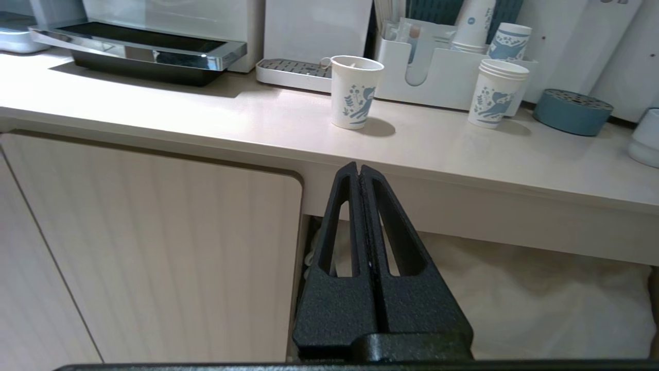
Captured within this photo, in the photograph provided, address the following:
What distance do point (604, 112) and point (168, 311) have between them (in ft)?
2.836

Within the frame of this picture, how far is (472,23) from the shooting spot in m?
0.612

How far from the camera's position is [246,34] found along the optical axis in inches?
23.69

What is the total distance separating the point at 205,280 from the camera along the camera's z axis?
55.7 centimetres

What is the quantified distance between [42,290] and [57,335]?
0.151 meters

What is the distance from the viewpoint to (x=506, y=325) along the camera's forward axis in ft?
2.316

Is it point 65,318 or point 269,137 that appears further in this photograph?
point 65,318

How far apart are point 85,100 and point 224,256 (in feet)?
0.959

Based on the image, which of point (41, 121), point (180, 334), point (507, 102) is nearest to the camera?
point (41, 121)

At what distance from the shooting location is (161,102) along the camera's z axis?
0.487m

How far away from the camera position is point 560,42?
63.3 centimetres

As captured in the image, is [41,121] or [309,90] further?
[309,90]

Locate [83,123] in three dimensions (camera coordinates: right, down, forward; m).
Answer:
(-0.310, -0.080, 0.420)

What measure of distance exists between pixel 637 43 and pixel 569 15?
0.525 feet

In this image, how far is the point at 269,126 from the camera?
46.6 cm

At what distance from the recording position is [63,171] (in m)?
0.458

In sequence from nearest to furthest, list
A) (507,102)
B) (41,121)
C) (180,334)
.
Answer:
1. (41,121)
2. (507,102)
3. (180,334)

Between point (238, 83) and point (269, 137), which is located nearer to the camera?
point (269, 137)

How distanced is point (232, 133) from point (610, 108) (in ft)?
2.157

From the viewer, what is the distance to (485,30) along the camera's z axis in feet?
2.027

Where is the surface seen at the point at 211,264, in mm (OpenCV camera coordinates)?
(-189, 122, 534)

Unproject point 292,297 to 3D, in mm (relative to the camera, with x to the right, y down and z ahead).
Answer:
(-63, 186, 570)

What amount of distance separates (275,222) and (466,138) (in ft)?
1.056
